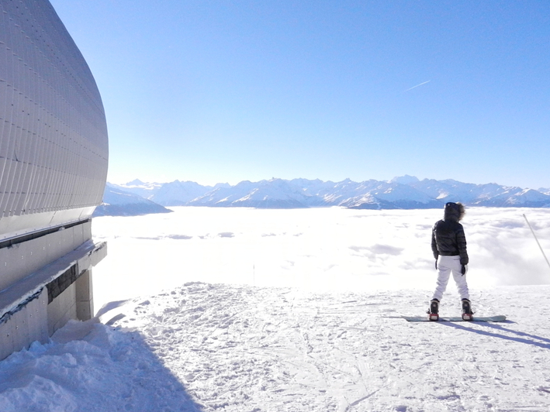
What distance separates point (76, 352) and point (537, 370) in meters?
5.82

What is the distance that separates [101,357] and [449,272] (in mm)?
5772

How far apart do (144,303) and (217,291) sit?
70.7 inches

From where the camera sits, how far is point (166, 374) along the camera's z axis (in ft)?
12.7

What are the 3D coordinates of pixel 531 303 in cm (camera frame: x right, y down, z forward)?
(546, 208, 646)

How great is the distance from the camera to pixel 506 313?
19.3 feet

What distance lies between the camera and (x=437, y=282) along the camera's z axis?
5.70m

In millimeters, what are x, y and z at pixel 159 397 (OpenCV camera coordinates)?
(-1243, 2078, 3367)

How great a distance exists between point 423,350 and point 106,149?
1384cm

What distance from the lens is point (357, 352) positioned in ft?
14.4

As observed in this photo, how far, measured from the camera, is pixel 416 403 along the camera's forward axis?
3.16 m

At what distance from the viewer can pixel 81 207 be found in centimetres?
1077

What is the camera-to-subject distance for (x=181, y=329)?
18.0ft

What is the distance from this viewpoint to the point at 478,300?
6959 millimetres

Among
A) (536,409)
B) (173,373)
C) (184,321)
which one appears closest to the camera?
(536,409)

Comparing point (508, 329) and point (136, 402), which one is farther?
point (508, 329)

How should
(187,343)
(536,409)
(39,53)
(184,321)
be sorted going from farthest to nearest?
(39,53), (184,321), (187,343), (536,409)

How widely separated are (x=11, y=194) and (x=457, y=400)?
7294mm

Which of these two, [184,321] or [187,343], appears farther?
[184,321]

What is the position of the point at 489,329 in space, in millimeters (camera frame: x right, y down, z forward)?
(3563, 2065, 5063)

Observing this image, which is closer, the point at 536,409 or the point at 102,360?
the point at 536,409

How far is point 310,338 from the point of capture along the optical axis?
5.01 meters

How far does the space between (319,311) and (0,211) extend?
5918mm
